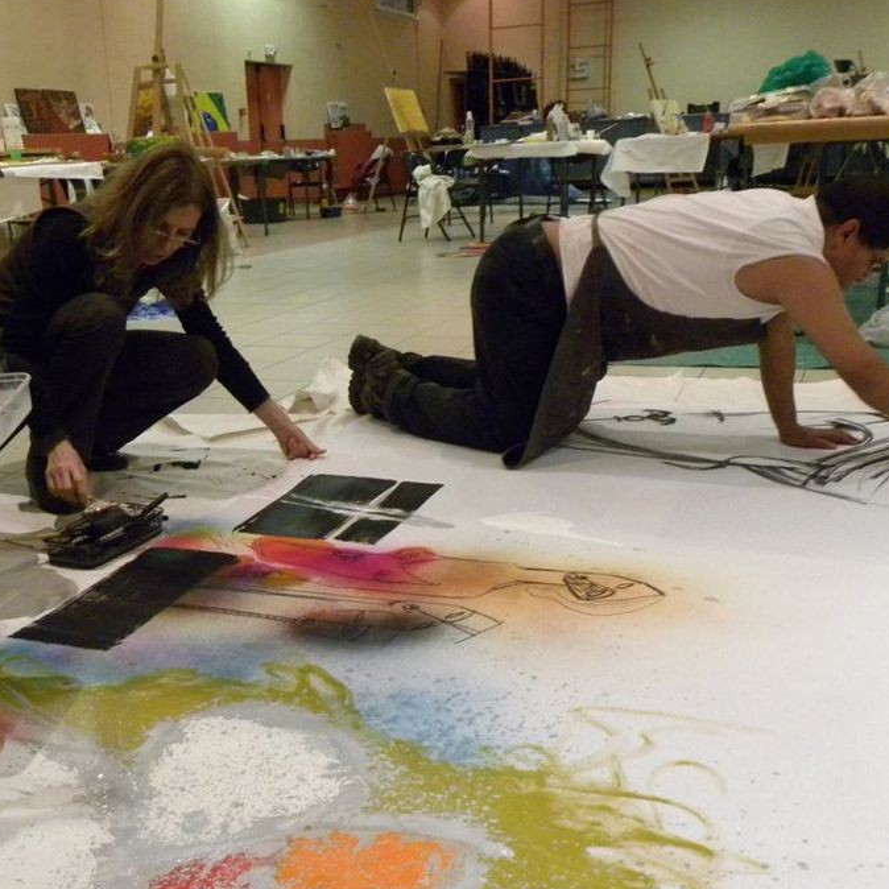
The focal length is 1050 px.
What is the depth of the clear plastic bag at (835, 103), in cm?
410.9
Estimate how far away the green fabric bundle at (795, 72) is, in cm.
518.0
